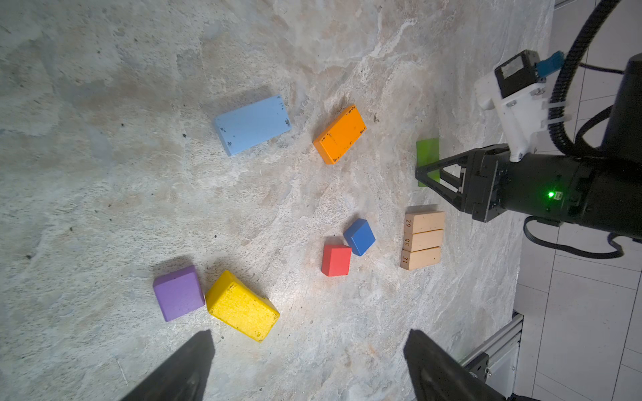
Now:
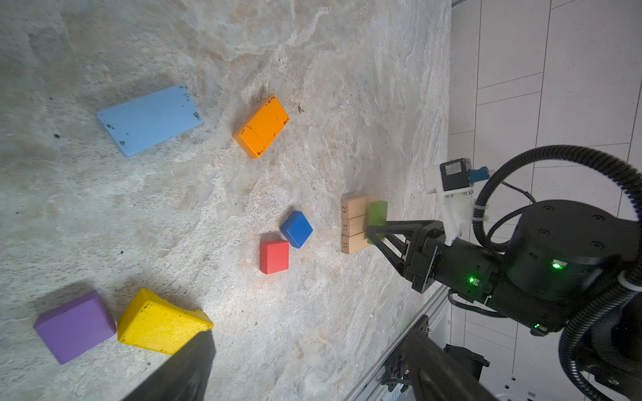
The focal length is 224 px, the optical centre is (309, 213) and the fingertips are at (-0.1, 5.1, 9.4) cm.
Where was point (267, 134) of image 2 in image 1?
[344, 142]
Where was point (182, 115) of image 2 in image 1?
[276, 121]
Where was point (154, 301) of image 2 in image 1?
[237, 283]
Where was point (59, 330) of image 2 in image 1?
[168, 293]
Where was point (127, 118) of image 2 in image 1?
[235, 122]
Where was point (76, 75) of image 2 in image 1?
[203, 87]
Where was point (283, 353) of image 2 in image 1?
[332, 356]
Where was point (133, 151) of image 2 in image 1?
[237, 151]
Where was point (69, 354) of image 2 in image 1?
[172, 314]
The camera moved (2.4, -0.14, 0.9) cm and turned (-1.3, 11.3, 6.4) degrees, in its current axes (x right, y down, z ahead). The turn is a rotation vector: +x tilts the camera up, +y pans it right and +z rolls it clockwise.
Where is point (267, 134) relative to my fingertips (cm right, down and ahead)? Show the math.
Match in image 1: (344, 142)
Lens distortion: small
Without the rotation = (344, 142) rotated by (1.3, -11.3, -6.4) degrees = (291, 136)
Disparity in x = 291 - 267 = 24 px
Pixels from centre = 291 - 309 = -18 px
Depth = (focal length × move right - pixels from centre × move ahead) / disparity = (224 × 2.4 - (-18) × 0.9) / 24 = (537.6 - (-16.2)) / 24 = 553.8 / 24 = 23.1 cm
Right of the camera ≈ -4.4 cm
Down from the camera ≈ -7.7 cm
Offset = (right, down, depth) - fingertips = (-4.4, -7.7, 23.1) - (-0.1, 5.1, 9.4) = (-4.3, -12.8, 13.7) cm
If I closed now, would that point be between the fingertips? no
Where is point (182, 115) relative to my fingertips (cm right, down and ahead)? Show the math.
Match in image 1: (276, 121)
Lens distortion: small
Without the rotation = (276, 121) rotated by (1.3, -11.3, -6.4) degrees = (217, 117)
Disparity in x = 217 - 182 = 35 px
Pixels from centre = 217 - 309 = -92 px
Depth = (focal length × move right - pixels from centre × move ahead) / disparity = (224 × 2.4 - (-92) × 0.9) / 35 = (537.6 - (-82.8)) / 35 = 620.4 / 35 = 17.7 cm
Right of the camera ≈ -10.0 cm
Down from the camera ≈ -7.3 cm
Offset = (right, down, depth) - fingertips = (-10.0, -7.3, 17.7) - (-0.1, 5.1, 9.4) = (-9.9, -12.4, 8.3) cm
If I closed now, would that point be between the fingertips? no
